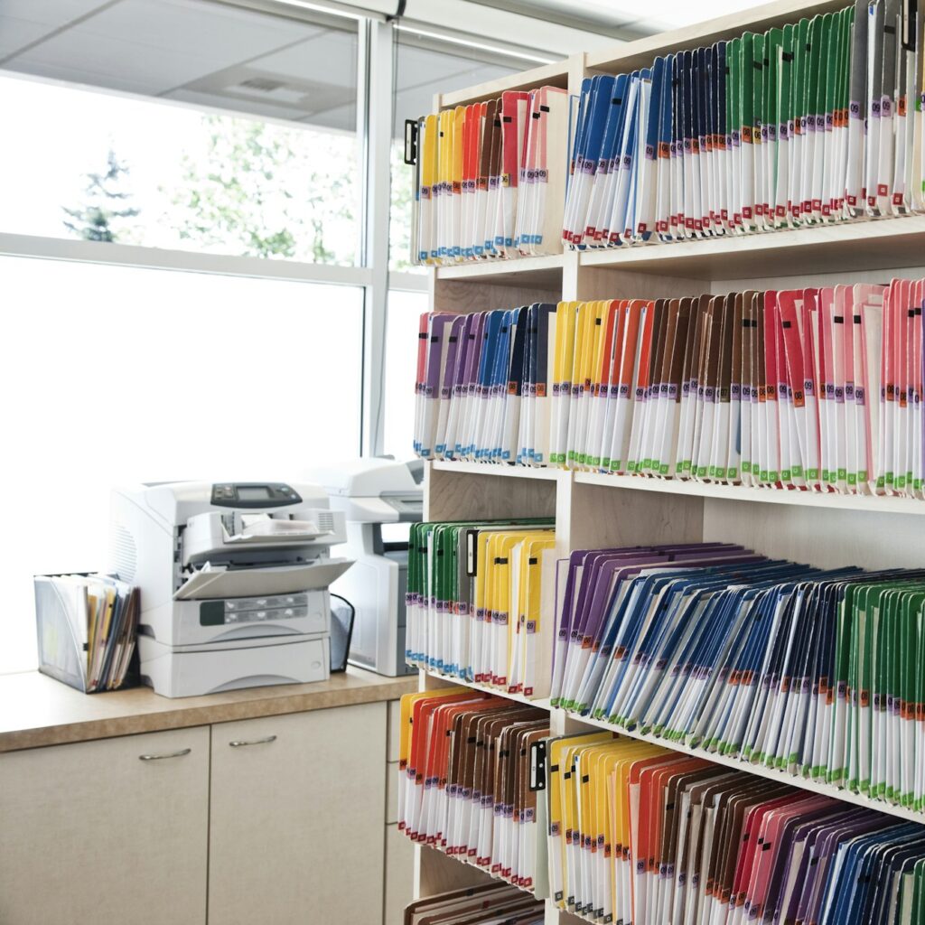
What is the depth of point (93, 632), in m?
3.115
